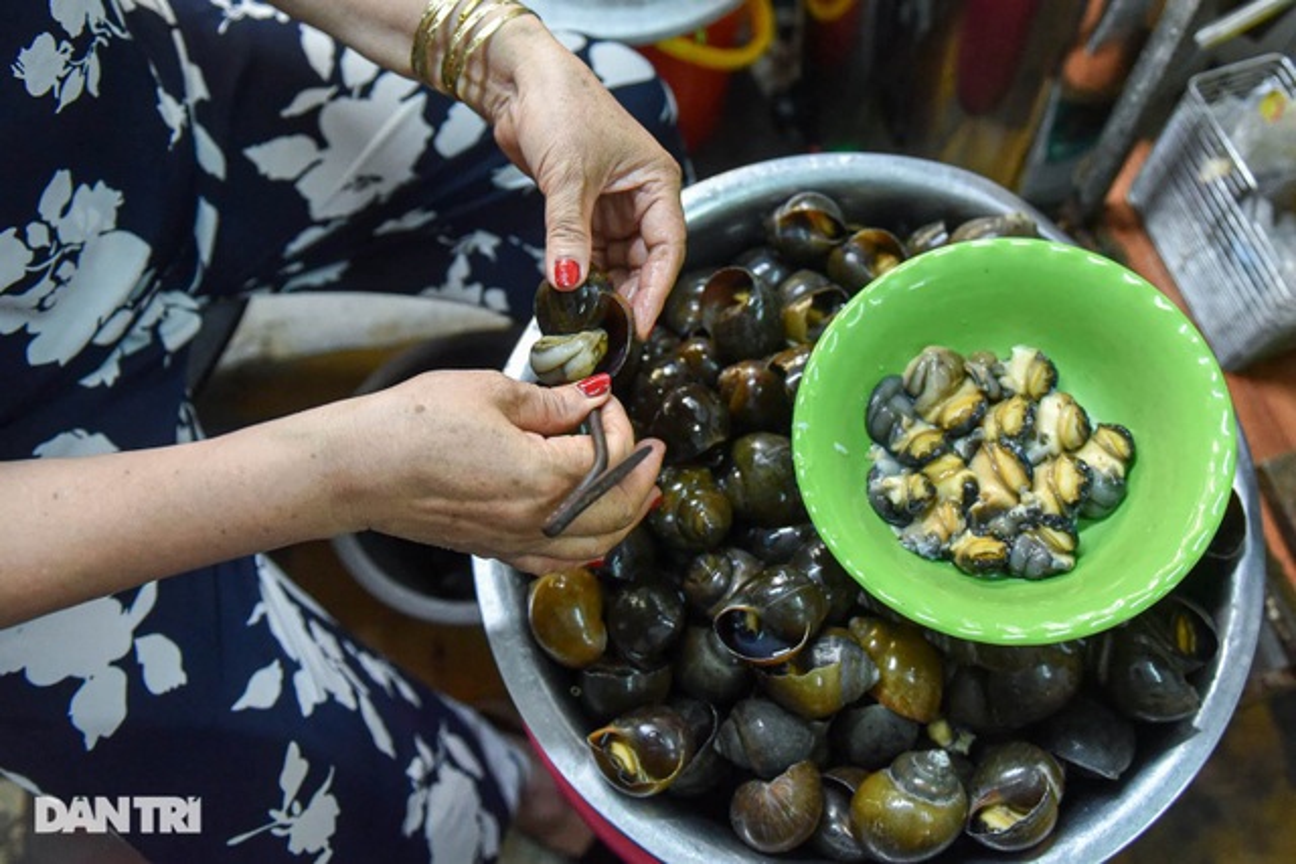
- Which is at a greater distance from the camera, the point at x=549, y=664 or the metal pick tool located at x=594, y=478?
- The point at x=549, y=664.
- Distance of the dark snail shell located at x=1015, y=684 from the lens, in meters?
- Estimated at 0.682 m.
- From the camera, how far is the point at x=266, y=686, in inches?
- Somewhere near 30.8 in.
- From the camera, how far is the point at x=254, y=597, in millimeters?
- I'd say 803 mm.
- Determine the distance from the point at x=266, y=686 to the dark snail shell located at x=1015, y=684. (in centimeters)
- That's roughly 36.3 cm.
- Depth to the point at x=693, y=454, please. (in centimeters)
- Around 73.2 cm.
